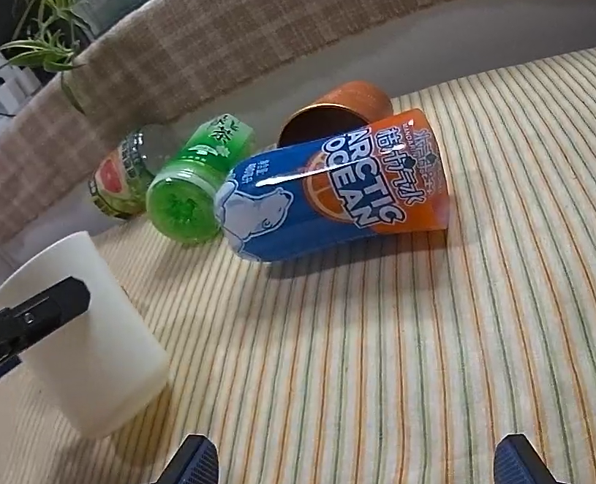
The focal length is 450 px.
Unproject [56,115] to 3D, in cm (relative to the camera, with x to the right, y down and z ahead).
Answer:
(-29.5, -16.5, 48.0)

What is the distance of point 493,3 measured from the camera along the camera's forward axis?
1.187ft

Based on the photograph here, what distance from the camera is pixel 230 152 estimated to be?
376 mm

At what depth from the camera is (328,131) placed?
26.9 centimetres

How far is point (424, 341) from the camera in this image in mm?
190

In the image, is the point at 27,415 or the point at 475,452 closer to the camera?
the point at 475,452

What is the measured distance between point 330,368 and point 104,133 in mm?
427

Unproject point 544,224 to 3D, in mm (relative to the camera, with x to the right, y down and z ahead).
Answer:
(124, -13, 204)

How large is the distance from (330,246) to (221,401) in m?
0.103

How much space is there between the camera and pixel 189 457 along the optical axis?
9.5 centimetres

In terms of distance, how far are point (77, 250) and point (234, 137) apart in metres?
0.212

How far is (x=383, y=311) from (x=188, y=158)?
0.206m

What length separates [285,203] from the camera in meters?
0.236

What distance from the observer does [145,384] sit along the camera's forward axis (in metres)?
0.212

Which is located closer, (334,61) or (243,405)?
(243,405)

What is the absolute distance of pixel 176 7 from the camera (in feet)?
1.304

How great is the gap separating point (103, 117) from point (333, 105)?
13.37 inches

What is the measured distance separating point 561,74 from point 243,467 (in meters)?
0.366

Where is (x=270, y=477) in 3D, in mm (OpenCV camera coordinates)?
(-14, 101, 176)

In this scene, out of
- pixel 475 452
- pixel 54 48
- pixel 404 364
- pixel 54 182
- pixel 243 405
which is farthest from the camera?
pixel 54 182

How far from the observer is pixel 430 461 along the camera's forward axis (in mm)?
148

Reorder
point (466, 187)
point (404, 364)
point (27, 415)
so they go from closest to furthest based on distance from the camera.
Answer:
point (404, 364) → point (466, 187) → point (27, 415)

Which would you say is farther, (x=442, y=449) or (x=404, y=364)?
(x=404, y=364)
